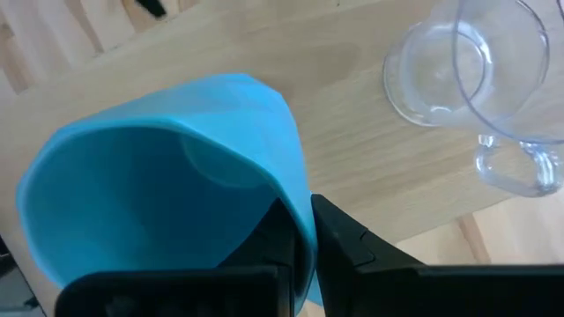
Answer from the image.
Tell me the distance between the surface at (51, 193) and the surface at (327, 88). Give it in inches. Number only.
5.9

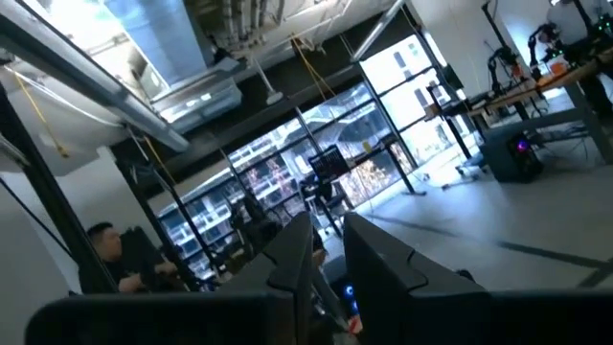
Tell me the distance between the surface at (407, 169) and the surface at (495, 202). Give it in inches. Number only.
76.7

